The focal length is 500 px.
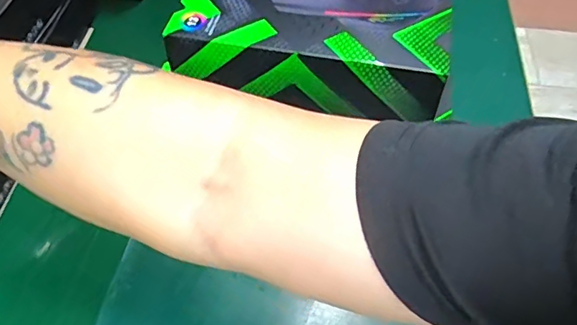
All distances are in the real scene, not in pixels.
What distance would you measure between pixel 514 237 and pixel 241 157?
0.363 ft

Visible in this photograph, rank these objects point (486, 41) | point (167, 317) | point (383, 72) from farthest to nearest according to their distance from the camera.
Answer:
point (486, 41) → point (167, 317) → point (383, 72)

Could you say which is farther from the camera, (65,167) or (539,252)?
(65,167)

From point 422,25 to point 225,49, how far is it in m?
0.128

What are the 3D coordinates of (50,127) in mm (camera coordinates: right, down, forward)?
(-110, -16, 224)

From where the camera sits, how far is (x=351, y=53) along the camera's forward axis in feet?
1.015

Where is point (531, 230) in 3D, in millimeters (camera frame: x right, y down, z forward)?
(82, 23, 174)

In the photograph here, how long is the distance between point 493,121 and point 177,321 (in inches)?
15.46

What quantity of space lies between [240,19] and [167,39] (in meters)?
0.050

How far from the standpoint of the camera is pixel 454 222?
0.598 ft

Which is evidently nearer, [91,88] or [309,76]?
[91,88]

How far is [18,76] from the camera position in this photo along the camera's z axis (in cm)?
23.2

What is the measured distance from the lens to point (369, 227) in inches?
7.48

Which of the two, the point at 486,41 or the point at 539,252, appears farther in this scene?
the point at 486,41

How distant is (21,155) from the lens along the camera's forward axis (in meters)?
0.233

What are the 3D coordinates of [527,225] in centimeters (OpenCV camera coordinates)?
(8.1, 2.1, 17.4)

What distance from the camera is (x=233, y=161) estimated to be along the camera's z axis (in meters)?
0.219

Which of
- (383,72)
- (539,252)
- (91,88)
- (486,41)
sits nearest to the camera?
(539,252)

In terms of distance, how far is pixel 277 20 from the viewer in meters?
0.328

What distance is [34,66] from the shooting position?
0.233 meters

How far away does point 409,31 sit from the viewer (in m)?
0.320

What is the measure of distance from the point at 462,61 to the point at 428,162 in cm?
35.3

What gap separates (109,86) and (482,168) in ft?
0.530
